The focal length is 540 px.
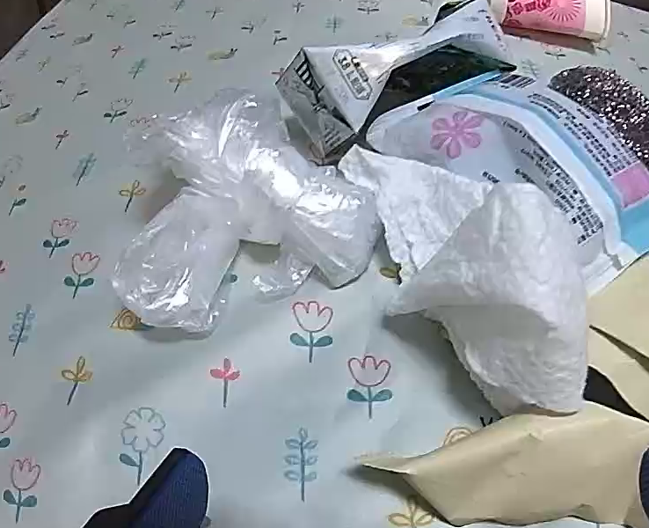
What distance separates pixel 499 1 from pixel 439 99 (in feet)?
0.496

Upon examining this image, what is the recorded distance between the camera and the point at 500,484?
0.146m

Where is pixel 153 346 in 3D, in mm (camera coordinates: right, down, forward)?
(-67, 31, 200)

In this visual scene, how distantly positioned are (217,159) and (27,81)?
245mm

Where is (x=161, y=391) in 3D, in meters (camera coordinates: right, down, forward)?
(-0.061, 0.045, 0.188)

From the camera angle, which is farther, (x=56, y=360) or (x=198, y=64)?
(x=198, y=64)

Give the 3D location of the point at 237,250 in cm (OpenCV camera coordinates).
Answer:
(-3.7, -0.6, 22.6)

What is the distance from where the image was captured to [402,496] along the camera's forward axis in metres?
0.161

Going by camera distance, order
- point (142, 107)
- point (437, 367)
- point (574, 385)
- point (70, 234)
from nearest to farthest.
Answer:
point (574, 385), point (437, 367), point (70, 234), point (142, 107)

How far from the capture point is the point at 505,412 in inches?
6.37

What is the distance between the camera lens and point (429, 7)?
365 millimetres

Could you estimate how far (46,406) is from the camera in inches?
7.30

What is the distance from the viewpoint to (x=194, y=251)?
0.198 metres

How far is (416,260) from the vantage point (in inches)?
8.00

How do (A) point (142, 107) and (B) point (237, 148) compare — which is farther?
(A) point (142, 107)

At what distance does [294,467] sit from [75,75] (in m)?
0.303

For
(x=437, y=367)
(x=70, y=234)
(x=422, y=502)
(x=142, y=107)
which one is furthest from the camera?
(x=142, y=107)

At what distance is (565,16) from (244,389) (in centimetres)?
30.9

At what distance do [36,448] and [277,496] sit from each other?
95 millimetres

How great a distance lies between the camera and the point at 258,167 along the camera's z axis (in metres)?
0.198

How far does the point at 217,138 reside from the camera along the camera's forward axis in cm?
20.0

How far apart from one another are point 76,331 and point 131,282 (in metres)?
0.043

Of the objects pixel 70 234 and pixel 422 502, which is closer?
pixel 422 502
